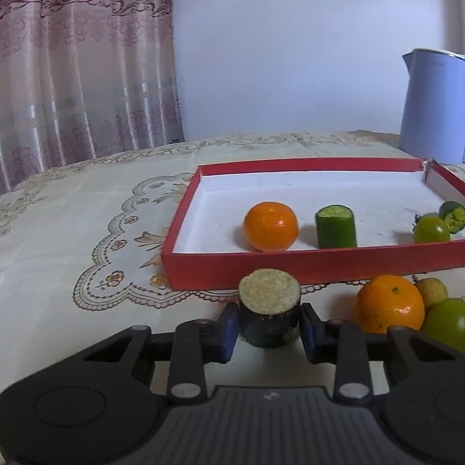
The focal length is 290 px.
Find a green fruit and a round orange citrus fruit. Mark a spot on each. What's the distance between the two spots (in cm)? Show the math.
Green fruit: pixel (450, 322), depth ~ 13.4 cm
Round orange citrus fruit: pixel (271, 225), depth ~ 22.2 cm
Gap in the image plane ~ 11.7 cm
Depth gap = 22.2 - 13.4 = 8.8 cm
Straight-line distance = sqrt(gap in the image plane**2 + depth gap**2) = sqrt(11.7**2 + 8.8**2) = 14.6 cm
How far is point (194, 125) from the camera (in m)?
1.24
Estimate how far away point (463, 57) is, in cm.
38.5
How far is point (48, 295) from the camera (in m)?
0.19
